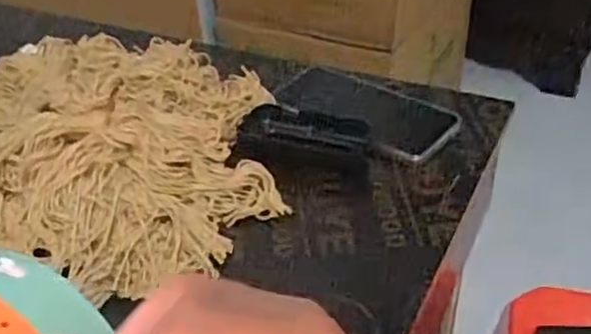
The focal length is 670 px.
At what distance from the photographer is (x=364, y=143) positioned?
57.6 cm

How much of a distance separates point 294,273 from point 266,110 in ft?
0.565

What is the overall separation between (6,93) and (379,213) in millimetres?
355

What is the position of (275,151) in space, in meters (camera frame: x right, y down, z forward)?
(-0.017, -0.013, 0.562)

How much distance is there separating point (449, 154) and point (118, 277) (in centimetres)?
29.2

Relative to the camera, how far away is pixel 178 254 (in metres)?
0.468

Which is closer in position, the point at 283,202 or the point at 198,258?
the point at 198,258

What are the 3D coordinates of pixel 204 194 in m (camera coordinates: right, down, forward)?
(-0.070, 0.021, 0.511)

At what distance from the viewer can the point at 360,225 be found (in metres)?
0.508

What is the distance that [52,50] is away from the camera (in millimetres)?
640

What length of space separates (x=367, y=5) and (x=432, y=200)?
86.0cm

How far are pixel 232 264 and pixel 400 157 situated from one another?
17.5 cm

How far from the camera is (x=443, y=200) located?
0.531m

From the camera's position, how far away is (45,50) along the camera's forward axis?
0.643 meters

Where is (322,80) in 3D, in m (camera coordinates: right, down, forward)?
(0.026, -0.083, 0.657)

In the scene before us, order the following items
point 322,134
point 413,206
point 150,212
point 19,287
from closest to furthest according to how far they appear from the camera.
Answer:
point 19,287 < point 150,212 < point 413,206 < point 322,134

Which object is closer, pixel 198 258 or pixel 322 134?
pixel 198 258

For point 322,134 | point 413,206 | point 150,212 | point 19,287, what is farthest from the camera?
point 322,134

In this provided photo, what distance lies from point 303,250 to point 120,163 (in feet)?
0.511

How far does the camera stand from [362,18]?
4.510 ft

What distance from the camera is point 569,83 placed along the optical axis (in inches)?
91.25

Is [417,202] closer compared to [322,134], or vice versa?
[417,202]

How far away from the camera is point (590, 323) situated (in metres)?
0.837
